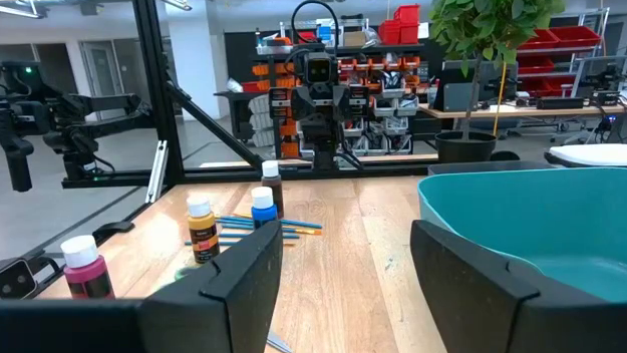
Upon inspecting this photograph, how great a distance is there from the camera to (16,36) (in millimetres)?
4507

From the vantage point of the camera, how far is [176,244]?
49.3cm

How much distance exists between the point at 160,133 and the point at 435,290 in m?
0.73

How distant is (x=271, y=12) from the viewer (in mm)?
4503

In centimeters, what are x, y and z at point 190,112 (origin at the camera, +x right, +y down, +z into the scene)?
(-26.5, -13.7, 69.8)

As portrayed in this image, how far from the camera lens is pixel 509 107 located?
2247 millimetres

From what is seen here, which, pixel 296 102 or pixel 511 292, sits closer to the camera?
pixel 511 292

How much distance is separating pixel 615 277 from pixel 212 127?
696 mm

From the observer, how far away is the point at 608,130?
3.03 m

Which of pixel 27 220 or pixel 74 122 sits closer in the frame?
pixel 74 122

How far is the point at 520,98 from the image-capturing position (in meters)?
2.51

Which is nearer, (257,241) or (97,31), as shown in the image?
(257,241)

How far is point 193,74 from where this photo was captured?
501.1 cm

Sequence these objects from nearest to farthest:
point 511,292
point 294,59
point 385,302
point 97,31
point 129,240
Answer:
point 511,292 → point 385,302 → point 129,240 → point 294,59 → point 97,31

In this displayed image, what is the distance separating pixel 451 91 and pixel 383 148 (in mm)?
591

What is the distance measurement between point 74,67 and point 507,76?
5508 millimetres

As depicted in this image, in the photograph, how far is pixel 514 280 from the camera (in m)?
0.07

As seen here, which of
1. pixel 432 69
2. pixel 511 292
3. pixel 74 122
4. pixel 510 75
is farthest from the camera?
pixel 510 75

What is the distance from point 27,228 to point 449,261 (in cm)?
326.0

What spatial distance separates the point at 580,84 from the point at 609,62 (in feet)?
0.83

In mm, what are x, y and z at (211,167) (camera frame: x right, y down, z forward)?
(-254, -21, 808)

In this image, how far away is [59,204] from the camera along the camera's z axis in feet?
9.45

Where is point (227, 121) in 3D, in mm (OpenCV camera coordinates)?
(-1277, -809, 4821)
